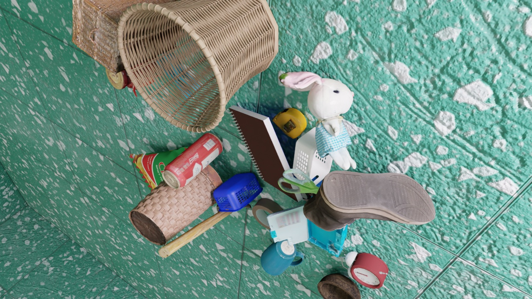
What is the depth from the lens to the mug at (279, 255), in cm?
110.6
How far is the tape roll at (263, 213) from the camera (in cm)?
105.0
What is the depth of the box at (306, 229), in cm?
89.9
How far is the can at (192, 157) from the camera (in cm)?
95.8
